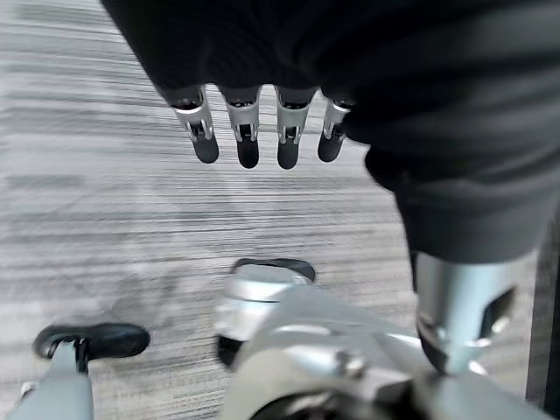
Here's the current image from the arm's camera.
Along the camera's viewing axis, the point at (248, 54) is 3.0 inches out.
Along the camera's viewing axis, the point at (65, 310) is 20.5 inches out.
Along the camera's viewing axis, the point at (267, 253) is 23.1 inches out.
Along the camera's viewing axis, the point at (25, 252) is 19.8 inches out.
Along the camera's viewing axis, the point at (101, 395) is 21.3 inches out.
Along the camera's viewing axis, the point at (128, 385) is 21.6 inches out.
